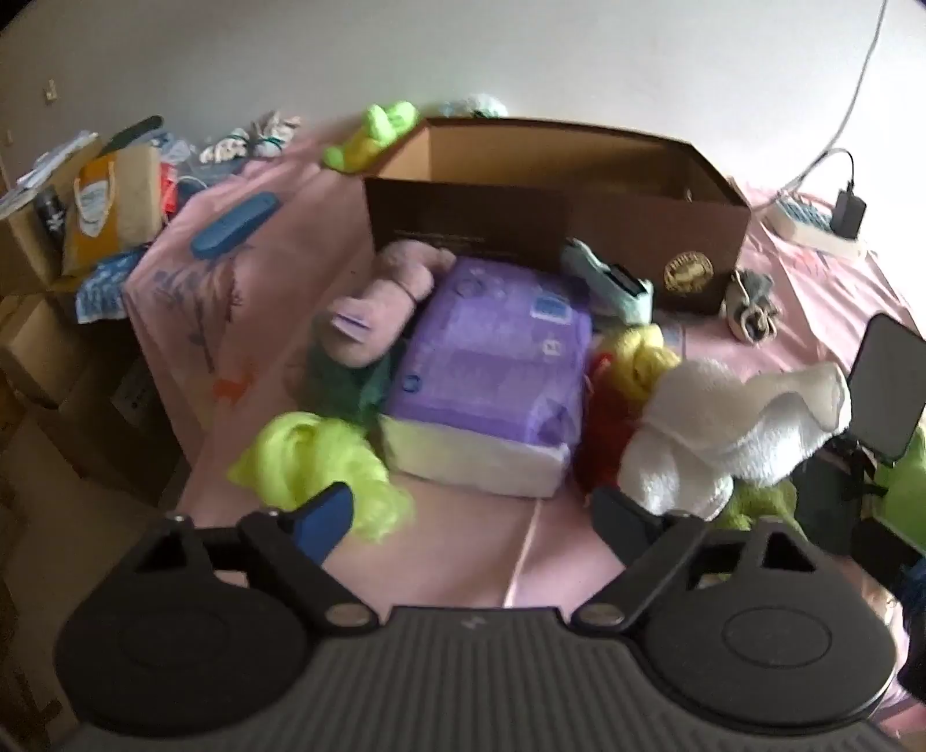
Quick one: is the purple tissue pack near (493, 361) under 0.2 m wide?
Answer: Yep.
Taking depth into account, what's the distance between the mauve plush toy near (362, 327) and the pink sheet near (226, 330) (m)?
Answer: 0.277 m.
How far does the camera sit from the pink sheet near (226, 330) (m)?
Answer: 0.408 m.
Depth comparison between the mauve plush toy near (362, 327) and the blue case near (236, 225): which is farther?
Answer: The blue case.
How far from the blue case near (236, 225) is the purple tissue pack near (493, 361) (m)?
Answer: 0.467 m.
